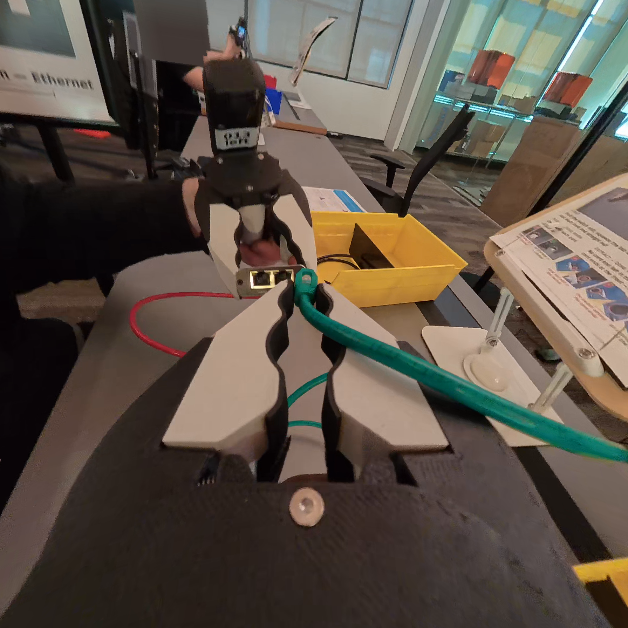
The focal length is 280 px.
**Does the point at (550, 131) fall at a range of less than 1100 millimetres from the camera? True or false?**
False

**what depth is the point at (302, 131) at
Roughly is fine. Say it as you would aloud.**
One thousand seven hundred seventy-five millimetres

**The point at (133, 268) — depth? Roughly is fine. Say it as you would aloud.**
Five hundred thirteen millimetres

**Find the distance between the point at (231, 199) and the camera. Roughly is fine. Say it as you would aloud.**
Two hundred sixty-nine millimetres

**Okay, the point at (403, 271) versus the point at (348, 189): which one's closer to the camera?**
The point at (403, 271)

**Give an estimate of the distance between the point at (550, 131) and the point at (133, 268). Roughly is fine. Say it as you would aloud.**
Three thousand six hundred fifty-six millimetres

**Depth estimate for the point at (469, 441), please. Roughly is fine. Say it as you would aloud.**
Sixty-six millimetres

